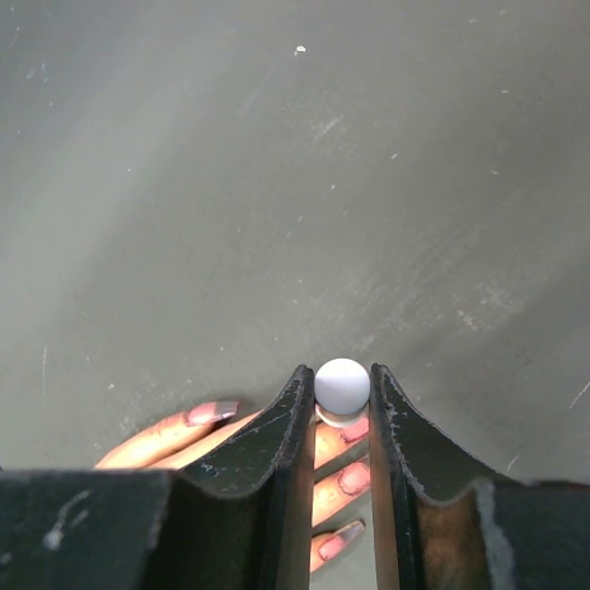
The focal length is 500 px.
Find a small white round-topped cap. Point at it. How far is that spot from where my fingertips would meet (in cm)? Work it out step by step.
Where the fingertips would meet: at (346, 377), depth ≈ 14.9 cm
Small white round-topped cap: at (342, 380), depth ≈ 13.4 cm
Forward = object depth - fingertip depth = 13.4 - 14.9 = -1.5 cm
Right of the fingertips ≈ -0.1 cm
Down from the fingertips ≈ -0.1 cm
Straight-line distance = sqrt(forward^2 + right^2 + down^2) = sqrt((-1.5)^2 + (-0.1)^2 + (-0.1)^2) = 1.5 cm
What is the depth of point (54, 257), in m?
0.265
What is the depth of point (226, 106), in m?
0.220
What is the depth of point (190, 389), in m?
0.233
